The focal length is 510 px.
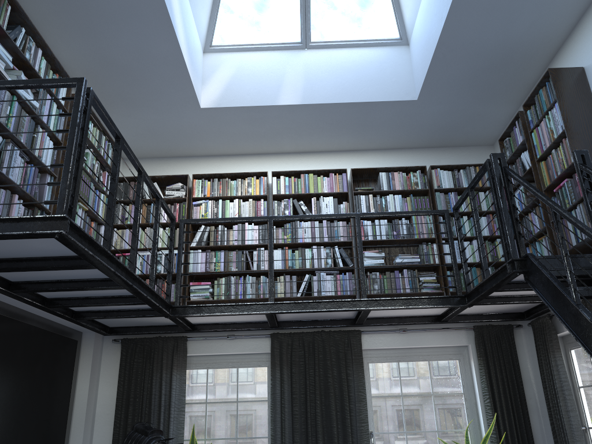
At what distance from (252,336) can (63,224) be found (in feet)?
10.3

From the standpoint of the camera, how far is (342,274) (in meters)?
5.35

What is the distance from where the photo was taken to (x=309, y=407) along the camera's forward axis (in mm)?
4984

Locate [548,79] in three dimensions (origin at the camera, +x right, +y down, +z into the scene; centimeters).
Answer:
(215, -103, 435)

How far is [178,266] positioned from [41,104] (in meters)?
1.82

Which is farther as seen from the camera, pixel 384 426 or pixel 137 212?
pixel 384 426

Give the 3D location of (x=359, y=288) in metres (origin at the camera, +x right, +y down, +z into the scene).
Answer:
(0.67, 0.92, 5.40)

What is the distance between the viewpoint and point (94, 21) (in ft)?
13.4

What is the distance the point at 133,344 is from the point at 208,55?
124 inches

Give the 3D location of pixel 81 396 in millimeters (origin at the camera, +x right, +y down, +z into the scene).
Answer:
(-2070, 1884, 4938)

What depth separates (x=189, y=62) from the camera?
4.78m

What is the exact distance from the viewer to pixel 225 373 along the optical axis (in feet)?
17.7

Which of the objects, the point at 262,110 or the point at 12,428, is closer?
the point at 12,428

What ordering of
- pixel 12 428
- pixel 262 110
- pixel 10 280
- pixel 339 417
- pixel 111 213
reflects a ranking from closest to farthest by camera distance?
pixel 111 213, pixel 10 280, pixel 12 428, pixel 339 417, pixel 262 110

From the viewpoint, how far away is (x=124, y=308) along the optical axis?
4.52 meters

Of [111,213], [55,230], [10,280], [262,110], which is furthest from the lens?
[262,110]

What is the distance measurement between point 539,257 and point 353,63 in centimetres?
290

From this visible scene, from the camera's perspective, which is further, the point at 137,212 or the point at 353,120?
the point at 353,120

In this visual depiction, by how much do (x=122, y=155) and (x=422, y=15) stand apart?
3.73 meters

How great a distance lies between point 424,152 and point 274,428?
139 inches

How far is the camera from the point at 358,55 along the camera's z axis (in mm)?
5487

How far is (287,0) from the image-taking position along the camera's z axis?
5.24m

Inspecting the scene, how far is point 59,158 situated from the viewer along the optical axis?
12.8 feet
